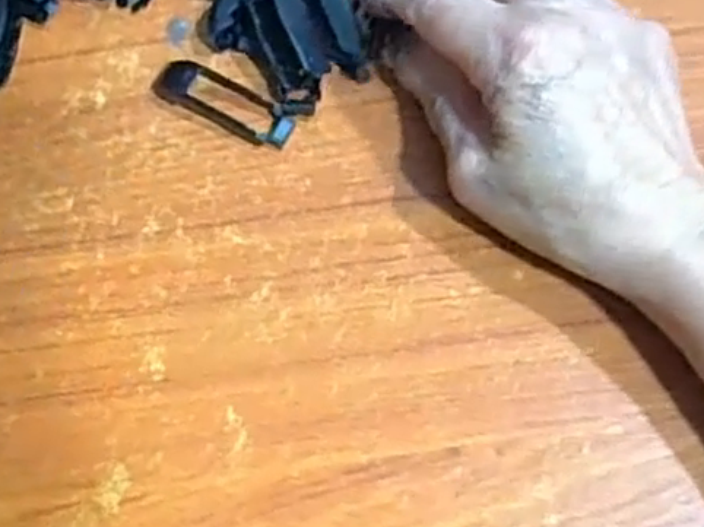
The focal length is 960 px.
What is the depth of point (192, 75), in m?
0.367
